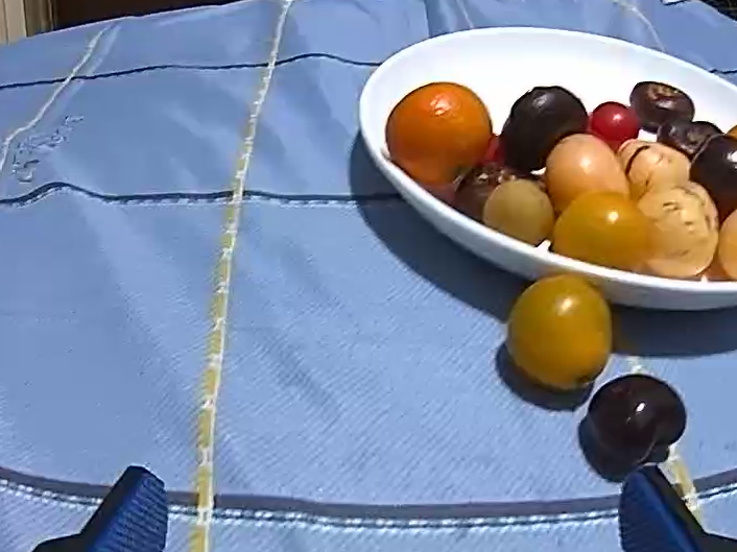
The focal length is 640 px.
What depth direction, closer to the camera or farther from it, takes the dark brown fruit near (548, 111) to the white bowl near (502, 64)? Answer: Farther
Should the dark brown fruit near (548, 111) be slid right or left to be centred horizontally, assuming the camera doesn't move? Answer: Left
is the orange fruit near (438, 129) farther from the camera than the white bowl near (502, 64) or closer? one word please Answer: Closer
